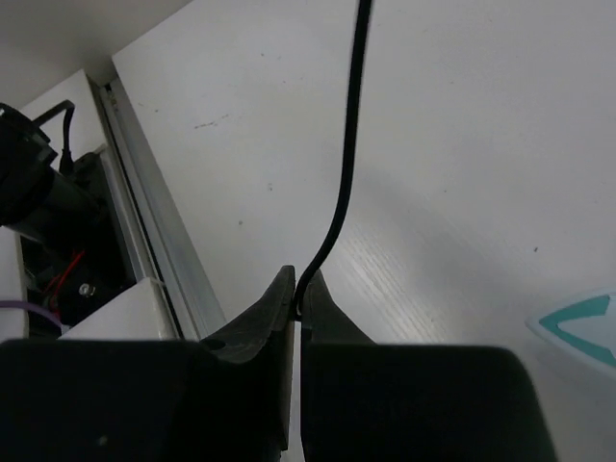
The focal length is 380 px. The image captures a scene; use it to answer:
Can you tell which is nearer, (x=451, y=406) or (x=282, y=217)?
(x=451, y=406)

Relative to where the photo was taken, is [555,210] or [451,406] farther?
[555,210]

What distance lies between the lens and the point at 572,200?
0.790 feet

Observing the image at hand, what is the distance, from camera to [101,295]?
32.0 centimetres

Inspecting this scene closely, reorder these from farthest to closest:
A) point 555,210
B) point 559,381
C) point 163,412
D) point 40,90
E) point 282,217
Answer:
point 40,90
point 282,217
point 555,210
point 559,381
point 163,412

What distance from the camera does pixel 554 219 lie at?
0.783 ft

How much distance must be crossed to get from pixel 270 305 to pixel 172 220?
27.7 centimetres

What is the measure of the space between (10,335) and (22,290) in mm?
44

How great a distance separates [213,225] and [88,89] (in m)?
0.336

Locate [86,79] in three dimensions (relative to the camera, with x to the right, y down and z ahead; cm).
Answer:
(-31.9, -20.6, 51.7)

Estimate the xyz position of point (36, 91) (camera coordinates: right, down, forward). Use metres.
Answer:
(-0.396, -0.193, 0.527)

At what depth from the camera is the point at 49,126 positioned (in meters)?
0.487

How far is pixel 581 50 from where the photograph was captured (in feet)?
0.965

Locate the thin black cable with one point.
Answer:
(345,192)

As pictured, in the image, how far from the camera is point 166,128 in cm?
41.5

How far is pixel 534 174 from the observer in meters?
0.257

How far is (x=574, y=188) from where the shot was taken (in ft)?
0.802

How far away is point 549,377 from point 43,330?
0.389 meters
